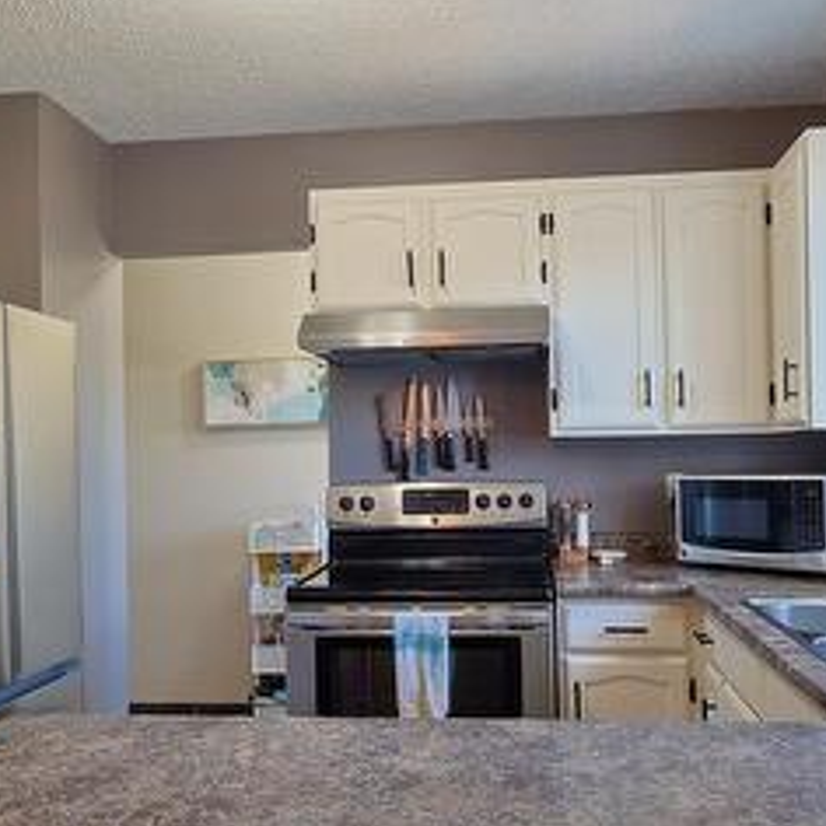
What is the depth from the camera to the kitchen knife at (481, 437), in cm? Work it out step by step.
Edges: (479, 394), (481, 472)
True size across the view ≈ 27.7 cm
Apparent size = sqrt((481 - 479)^2 + (472 - 394)^2) = 78 px
Focal length ≈ 900 px
Distance = focal length * true size / apparent size = 900 * 27.7 / 78 = 319.6 cm
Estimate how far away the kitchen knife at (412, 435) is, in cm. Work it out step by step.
Edges: (412, 376), (409, 480)
True size across the view ≈ 36.8 cm
Apparent size = sqrt((412 - 409)^2 + (480 - 376)^2) = 104 px
Distance = focal length * true size / apparent size = 900 * 36.8 / 104 = 318.5 cm
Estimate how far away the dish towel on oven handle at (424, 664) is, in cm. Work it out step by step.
Edges: (420, 610), (423, 718)
True size across the view ≈ 29.0 cm
Apparent size = sqrt((423 - 420)^2 + (718 - 610)^2) = 108 px
Distance = focal length * true size / apparent size = 900 * 29.0 / 108 = 241.7 cm
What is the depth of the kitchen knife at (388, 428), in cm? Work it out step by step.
Edges: (386, 392), (393, 474)
True size across the view ≈ 29.6 cm
Apparent size = sqrt((393 - 386)^2 + (474 - 392)^2) = 82 px
Distance = focal length * true size / apparent size = 900 * 29.6 / 82 = 324.9 cm
